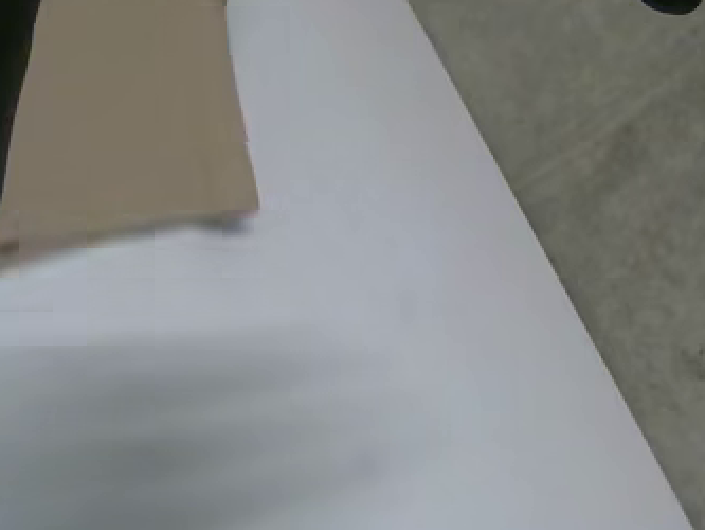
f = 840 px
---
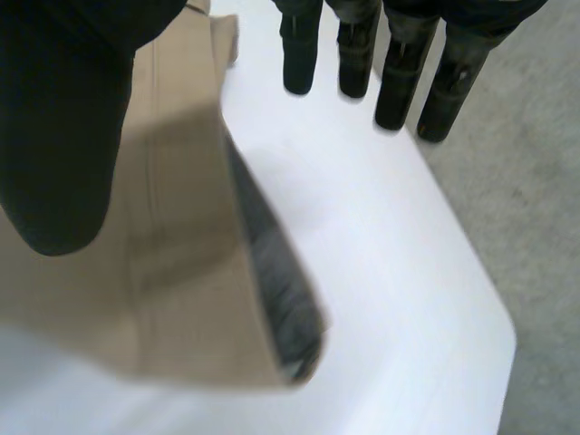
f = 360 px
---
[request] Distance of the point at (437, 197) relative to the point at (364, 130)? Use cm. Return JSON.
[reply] {"answer_cm": 19.8}
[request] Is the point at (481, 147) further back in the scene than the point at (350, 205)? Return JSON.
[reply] {"answer": true}
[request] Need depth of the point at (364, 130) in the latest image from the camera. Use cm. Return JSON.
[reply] {"answer_cm": 53.5}
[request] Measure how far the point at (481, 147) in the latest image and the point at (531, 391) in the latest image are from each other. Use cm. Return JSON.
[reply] {"answer_cm": 47.3}
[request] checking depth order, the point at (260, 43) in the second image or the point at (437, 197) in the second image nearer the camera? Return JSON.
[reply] {"answer": "point at (260, 43) in the second image"}
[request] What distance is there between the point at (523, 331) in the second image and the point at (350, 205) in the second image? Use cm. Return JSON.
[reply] {"answer_cm": 46.2}
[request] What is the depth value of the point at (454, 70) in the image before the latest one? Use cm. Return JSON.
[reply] {"answer_cm": 77.9}
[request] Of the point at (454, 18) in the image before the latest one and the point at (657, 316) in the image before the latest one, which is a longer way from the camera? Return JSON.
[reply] {"answer": "point at (454, 18) in the image before the latest one"}
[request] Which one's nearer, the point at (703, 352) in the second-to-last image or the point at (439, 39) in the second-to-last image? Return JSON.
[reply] {"answer": "point at (703, 352) in the second-to-last image"}
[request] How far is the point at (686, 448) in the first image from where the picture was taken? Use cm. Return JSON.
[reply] {"answer_cm": 64.2}
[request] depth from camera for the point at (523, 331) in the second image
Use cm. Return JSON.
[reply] {"answer_cm": 63.9}
